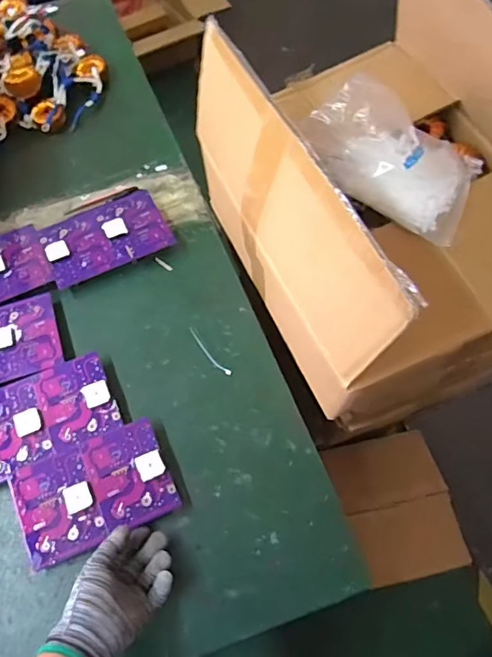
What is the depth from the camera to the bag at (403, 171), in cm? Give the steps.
Opposite edges: (303, 120), (454, 236)
Real size across the view ≈ 22.8 cm
Size in pixels = √((454 - 303)² + (236 - 120)²) = 190 px
Focal length ≈ 490 px
Distance = focal length × real size / size in pixels = 490 × 22.8 / 190 = 58.8 cm
